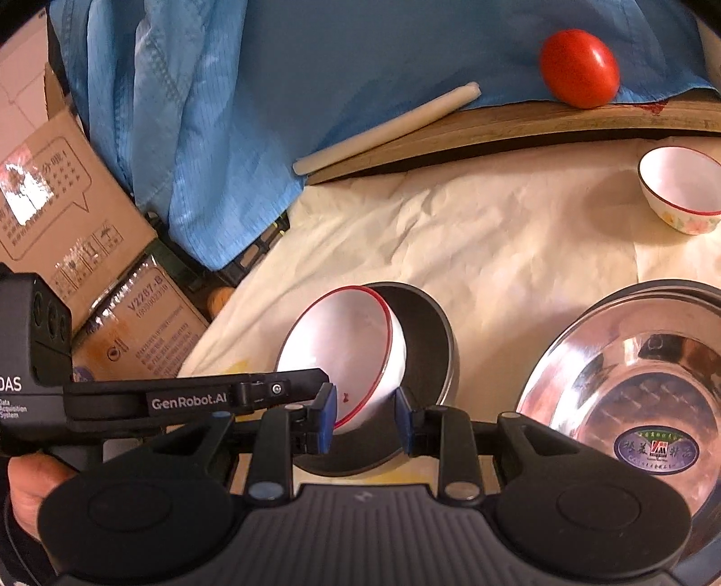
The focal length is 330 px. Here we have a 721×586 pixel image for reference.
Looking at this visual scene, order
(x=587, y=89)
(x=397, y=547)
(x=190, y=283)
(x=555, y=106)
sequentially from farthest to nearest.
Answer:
(x=190, y=283) → (x=555, y=106) → (x=587, y=89) → (x=397, y=547)

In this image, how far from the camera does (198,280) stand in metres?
0.384

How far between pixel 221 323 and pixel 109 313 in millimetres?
133

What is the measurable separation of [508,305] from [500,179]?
148mm

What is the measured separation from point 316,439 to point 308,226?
359 millimetres

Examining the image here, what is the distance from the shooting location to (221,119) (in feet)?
0.882

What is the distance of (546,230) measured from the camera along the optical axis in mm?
227

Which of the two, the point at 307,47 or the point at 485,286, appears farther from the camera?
the point at 307,47

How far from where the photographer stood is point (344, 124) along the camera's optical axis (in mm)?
343

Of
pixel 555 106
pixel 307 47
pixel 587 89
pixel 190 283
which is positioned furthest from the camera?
pixel 190 283

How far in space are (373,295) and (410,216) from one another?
0.197 m

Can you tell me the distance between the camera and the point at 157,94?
0.178 m

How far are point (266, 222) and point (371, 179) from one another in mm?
137

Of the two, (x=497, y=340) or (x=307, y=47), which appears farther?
(x=307, y=47)

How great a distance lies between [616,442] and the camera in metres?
0.119

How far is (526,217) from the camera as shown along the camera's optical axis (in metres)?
0.245

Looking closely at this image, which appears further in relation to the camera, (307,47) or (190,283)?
(190,283)

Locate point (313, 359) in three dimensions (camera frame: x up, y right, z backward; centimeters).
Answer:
(-2.8, -2.8, -19.0)

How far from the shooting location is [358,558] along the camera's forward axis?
1.57 inches

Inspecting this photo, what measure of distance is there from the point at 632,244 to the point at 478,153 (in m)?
0.183

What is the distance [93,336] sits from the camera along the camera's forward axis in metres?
0.269

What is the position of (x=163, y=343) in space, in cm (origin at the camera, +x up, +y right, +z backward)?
(-3.6, -22.9, -33.3)

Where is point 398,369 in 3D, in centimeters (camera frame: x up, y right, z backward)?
(-2.6, 1.6, -14.8)
